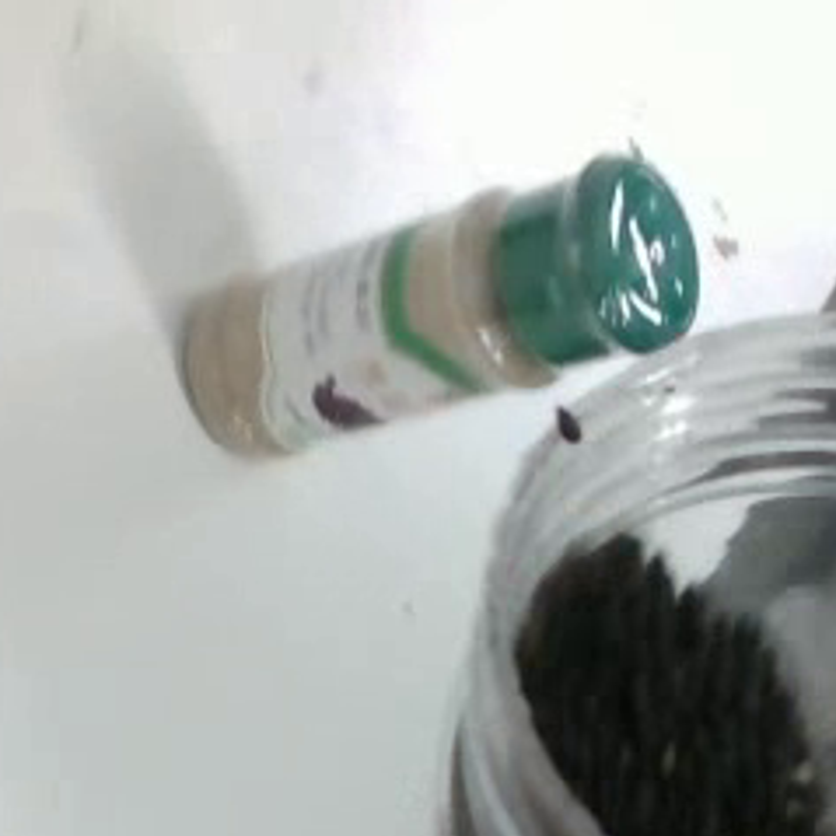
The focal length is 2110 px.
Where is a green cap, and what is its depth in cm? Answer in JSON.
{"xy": [592, 250], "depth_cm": 37.6}
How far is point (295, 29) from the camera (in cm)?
47.5
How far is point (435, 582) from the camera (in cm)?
49.2
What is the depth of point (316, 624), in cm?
45.9
